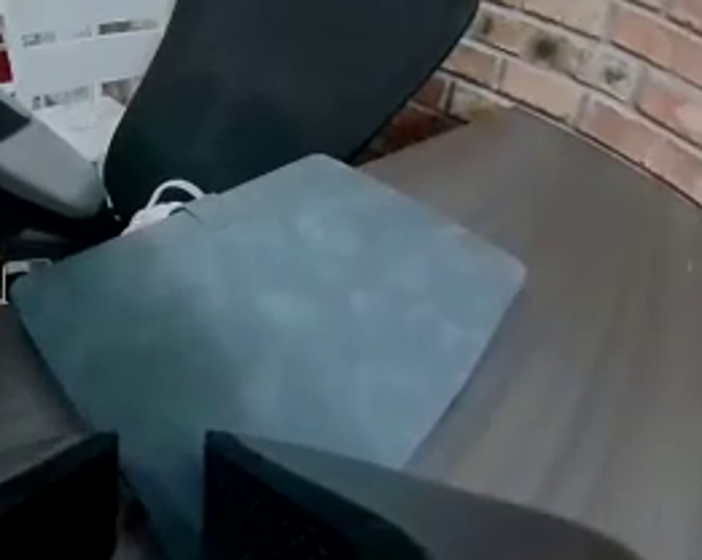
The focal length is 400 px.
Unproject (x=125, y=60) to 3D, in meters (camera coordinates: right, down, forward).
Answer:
(-0.430, -0.461, 0.673)

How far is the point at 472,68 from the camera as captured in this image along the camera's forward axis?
59.9cm

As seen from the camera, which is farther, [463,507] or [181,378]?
[181,378]

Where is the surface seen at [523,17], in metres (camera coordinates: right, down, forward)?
(0.261, -0.339, 0.527)

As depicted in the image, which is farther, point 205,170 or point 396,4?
point 205,170

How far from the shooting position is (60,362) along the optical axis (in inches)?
4.65

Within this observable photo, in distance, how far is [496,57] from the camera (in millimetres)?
573

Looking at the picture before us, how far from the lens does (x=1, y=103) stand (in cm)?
10.5

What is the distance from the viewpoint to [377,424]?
0.485 feet

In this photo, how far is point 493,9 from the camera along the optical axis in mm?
542

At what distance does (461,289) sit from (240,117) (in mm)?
445

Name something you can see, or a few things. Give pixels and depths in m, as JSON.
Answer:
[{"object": "cover", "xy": [281, 294], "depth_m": 0.173}]

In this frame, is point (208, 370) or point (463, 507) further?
point (208, 370)

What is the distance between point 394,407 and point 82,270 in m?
0.138

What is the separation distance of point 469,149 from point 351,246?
24.8 cm

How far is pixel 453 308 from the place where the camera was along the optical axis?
198 mm

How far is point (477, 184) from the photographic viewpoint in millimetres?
345

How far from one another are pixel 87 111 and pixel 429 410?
1.122 meters
